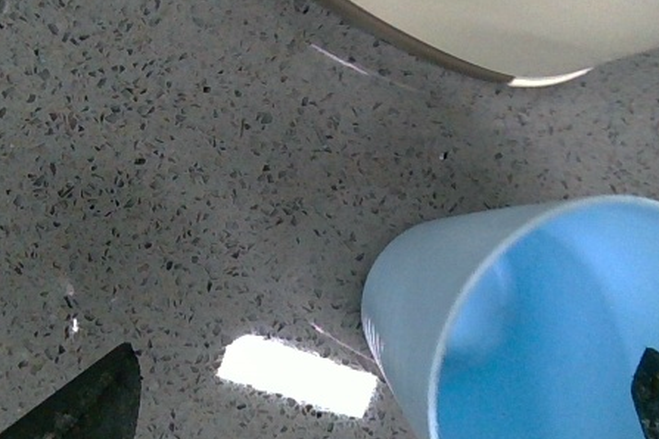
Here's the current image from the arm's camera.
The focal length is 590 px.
The gap from the gripper tips to the blue cup @ <512, 320> is around 4.2 inches.
